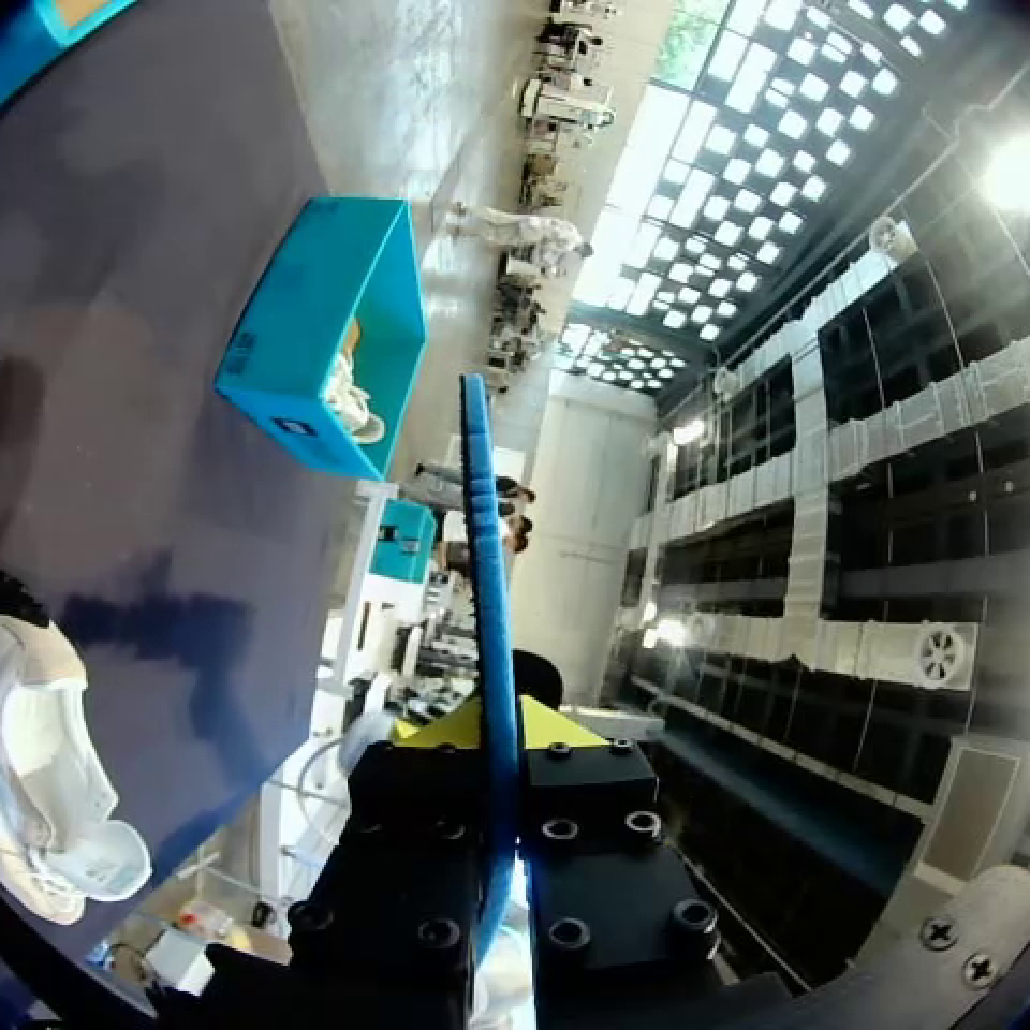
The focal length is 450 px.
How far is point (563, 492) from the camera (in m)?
8.233
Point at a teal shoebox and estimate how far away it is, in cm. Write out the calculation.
Location: (408, 531)
Endpoints: (396, 577), (415, 502)
Apparent size = √((415 - 396)² + (577 - 502)²) = 77 px
Real size ≈ 28.4 cm
Depth = focal length · real size / apparent size = 450 · 28.4 / 77 = 166.0 cm
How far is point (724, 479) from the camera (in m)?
7.414
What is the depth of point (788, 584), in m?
5.435
